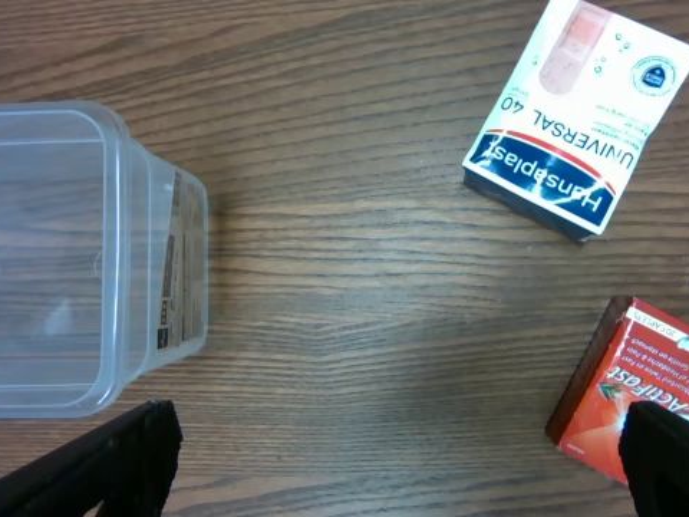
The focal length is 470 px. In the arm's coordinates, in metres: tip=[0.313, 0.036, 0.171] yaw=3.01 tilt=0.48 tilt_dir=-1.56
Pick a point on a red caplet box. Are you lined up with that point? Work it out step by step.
Red caplet box: pixel (658, 361)
Going straight down, the gripper lands at: (417, 329)
Offset right in the picture ≈ 0.120 m
Offset up in the picture ≈ -0.010 m
Picture right, in the arm's axes = (cos(yaw), sin(yaw)) = (cos(3.01), sin(3.01)) = (-0.991, 0.131)
Picture up, in the arm's axes = (-sin(yaw), cos(yaw)) = (-0.131, -0.991)
Move = offset right · picture right + offset up · picture up = 0.120 · (-0.991, 0.131) + (-0.010) · (-0.131, -0.991) = (-0.118, 0.026) m
Target = tip + move = (0.313, 0.036) + (-0.118, 0.026) = (0.195, 0.062) m
Distance to move = √((-0.118)² + 0.026²) = 0.121 m
Lined up (within 0.02 m)? 0.121 ≥ 0.02, so no
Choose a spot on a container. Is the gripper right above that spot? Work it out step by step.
Container: pixel (73, 309)
Going straight down, the gripper lands at: (417, 329)
Offset right in the picture ≈ -0.221 m
Offset up in the picture ≈ 0.008 m
Picture right, in the arm's axes = (cos(yaw), sin(yaw)) = (cos(3.01), sin(3.01)) = (-0.991, 0.131)
Picture up, in the arm's axes = (-sin(yaw), cos(yaw)) = (-0.131, -0.991)
Move = offset right · picture right + offset up · picture up = -0.221 · (-0.991, 0.131) + 0.008 · (-0.131, -0.991) = (0.218, -0.037) m
Target = tip + move = (0.313, 0.036) + (0.218, -0.037) = (0.531, -0.001) m
Distance to move = √(0.218² + (-0.037)²) = 0.221 m
Lined up (within 0.02 m)? 0.221 ≥ 0.02, so no
